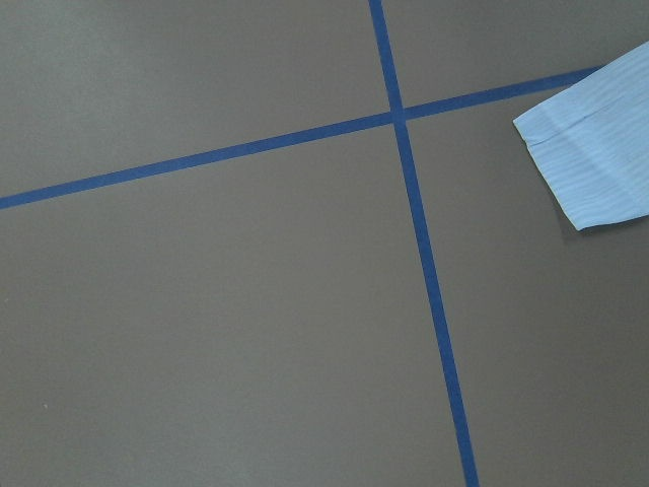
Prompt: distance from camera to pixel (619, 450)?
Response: about 0.358 m

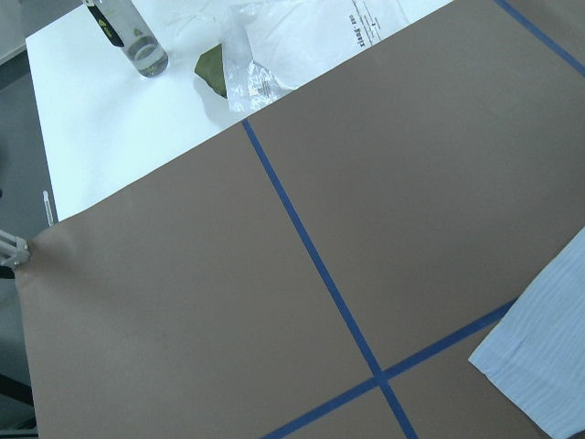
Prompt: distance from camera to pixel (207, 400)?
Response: about 0.479 m

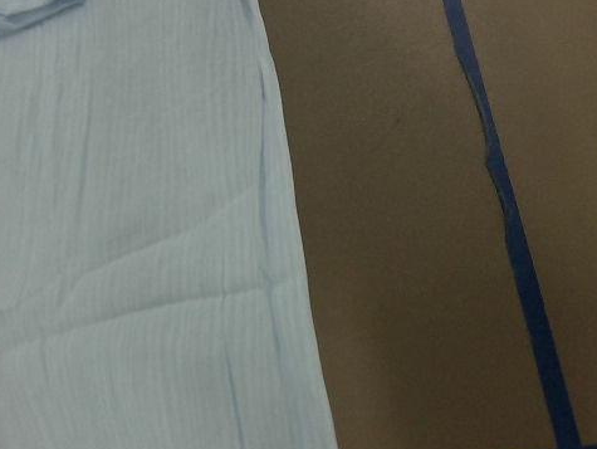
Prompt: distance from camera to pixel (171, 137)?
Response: about 0.330 m

